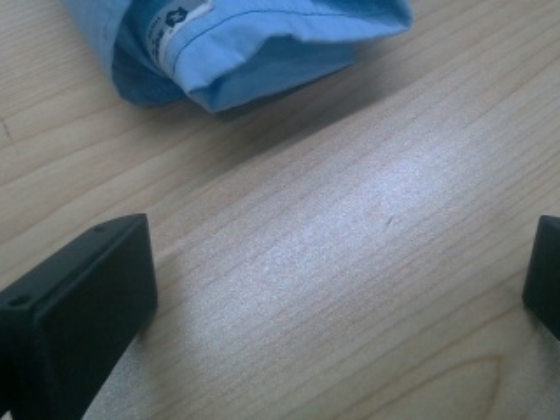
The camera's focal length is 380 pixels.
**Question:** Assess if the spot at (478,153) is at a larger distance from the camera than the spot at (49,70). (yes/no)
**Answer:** No

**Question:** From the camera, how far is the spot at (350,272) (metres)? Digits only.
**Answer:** 0.100

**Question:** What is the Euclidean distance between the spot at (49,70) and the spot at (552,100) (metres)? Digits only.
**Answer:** 0.172

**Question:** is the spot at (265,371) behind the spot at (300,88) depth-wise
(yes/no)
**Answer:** No

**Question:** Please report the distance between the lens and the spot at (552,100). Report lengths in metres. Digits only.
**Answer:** 0.119

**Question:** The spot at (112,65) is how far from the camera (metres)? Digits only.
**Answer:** 0.112

